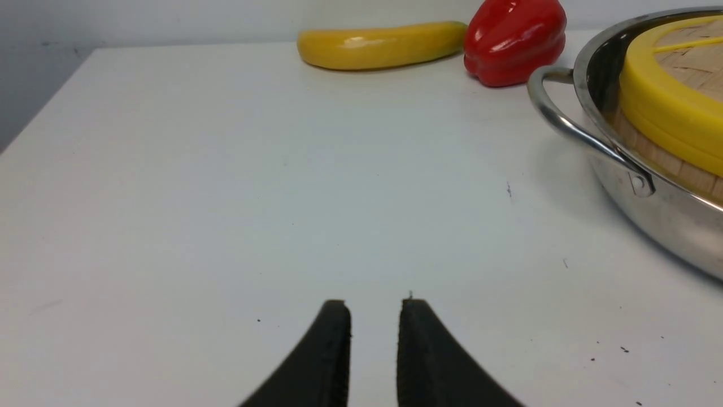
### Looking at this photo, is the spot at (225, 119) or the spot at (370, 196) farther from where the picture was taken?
spot at (225, 119)

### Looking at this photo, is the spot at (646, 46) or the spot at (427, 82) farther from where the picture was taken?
spot at (427, 82)

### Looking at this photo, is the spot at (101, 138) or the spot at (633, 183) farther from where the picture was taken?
spot at (101, 138)

